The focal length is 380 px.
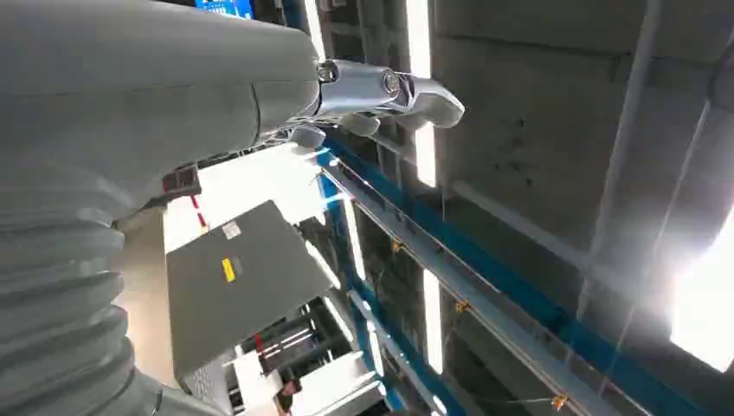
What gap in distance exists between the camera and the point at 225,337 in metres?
0.566
